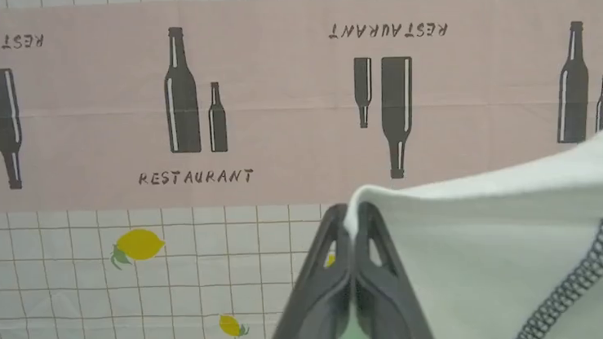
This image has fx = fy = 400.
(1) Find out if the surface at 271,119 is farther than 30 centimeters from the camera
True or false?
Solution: true
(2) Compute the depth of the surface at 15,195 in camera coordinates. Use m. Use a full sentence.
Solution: The camera is separated from the surface at 15,195 by 0.644 meters.
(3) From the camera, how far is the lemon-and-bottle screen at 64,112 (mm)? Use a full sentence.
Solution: From the lens, the lemon-and-bottle screen at 64,112 is about 623 millimeters away.
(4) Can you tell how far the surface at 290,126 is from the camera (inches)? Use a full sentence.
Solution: Seen from the camera, the surface at 290,126 lies at a depth of 23.9 inches.
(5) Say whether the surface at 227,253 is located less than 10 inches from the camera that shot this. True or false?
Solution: false
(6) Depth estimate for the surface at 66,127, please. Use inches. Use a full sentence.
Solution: Measured from the camera, the surface at 66,127 is 24.6 inches away.
